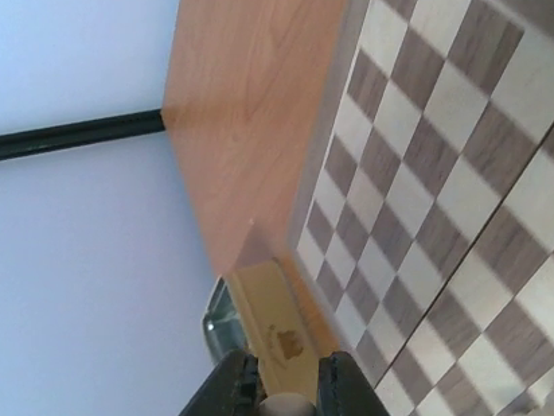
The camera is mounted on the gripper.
Question: Can you see whether pixel [143, 345] or pixel [211, 135] is farther from the camera? Return JSON.
Answer: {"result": "pixel [143, 345]"}

Question: What distance separates pixel [266, 199] from the camera (metres)? Return JSON.
Answer: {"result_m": 0.521}

Question: Pixel [10, 0] and pixel [551, 362]: which is further from the camera? Return JSON.
Answer: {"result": "pixel [10, 0]"}

Question: depth from camera for pixel [225, 210]
Answer in metres. Return JSON.
Answer: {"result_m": 0.650}

Question: Please tell me the depth of pixel [382, 220] as seen from the camera. Answer in metres. Return JSON.
Answer: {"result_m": 0.300}

Question: What is the direct line distance between pixel [10, 0] and pixel [382, 220] (metres)? Return JSON.
Answer: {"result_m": 0.504}

